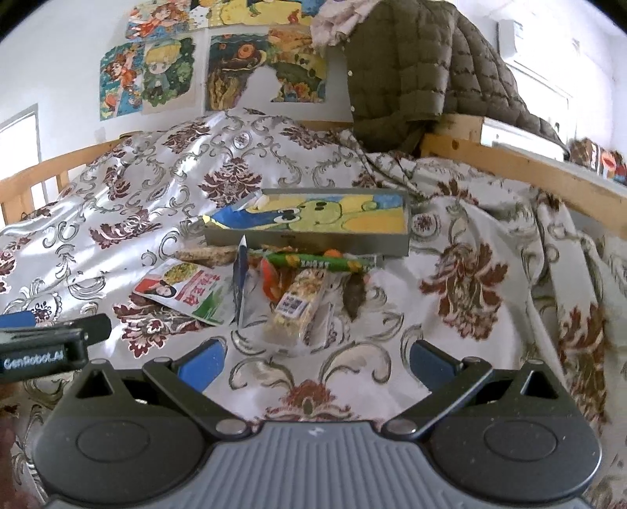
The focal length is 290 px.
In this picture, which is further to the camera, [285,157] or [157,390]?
[285,157]

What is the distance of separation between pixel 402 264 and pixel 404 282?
0.043 meters

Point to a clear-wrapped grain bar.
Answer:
(296, 309)

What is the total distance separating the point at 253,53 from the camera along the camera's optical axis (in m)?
0.978

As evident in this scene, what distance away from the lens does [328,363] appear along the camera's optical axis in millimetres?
256

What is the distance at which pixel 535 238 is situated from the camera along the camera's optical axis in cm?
29.0

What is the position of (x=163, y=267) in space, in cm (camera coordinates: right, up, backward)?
(-22.8, 0.5, -39.1)

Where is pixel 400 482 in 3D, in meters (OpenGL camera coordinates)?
(0.014, -0.036, -0.039)

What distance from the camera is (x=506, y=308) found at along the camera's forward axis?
0.962 feet

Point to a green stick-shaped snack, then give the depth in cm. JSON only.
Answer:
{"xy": [318, 261], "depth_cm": 37.8}

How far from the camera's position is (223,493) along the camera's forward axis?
1.41 inches

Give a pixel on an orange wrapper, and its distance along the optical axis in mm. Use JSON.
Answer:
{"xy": [270, 280], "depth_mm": 359}

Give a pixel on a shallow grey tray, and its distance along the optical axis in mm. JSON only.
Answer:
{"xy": [306, 237], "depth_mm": 435}

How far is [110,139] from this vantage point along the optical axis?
40.19 inches

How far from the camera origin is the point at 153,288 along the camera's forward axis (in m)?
0.347

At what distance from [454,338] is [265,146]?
72.4 centimetres

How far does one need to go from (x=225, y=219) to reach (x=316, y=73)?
95.1cm

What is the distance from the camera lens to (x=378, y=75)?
78.0cm

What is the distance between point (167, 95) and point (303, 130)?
714 millimetres

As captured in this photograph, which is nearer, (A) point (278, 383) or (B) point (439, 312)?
(A) point (278, 383)

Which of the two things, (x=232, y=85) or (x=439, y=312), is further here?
(x=232, y=85)
